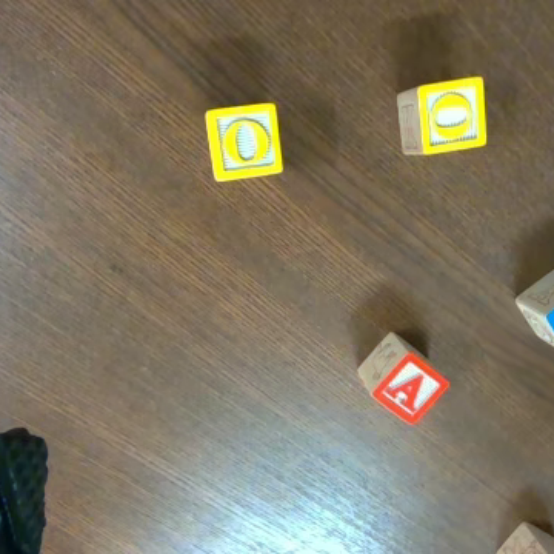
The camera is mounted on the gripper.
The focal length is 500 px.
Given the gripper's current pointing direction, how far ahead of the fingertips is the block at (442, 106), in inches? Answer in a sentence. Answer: Measured along the approach axis, the fingertips are short of the block at (442, 106) by 6.3 in.
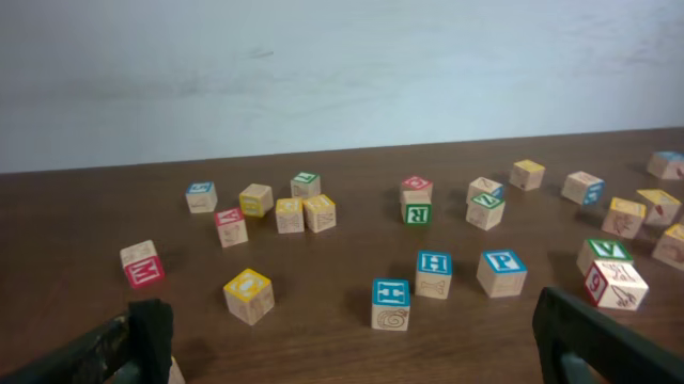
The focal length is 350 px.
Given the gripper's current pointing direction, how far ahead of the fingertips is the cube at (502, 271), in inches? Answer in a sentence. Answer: Measured along the approach axis, the fingertips are short of the cube at (502, 271) by 6.9 in.
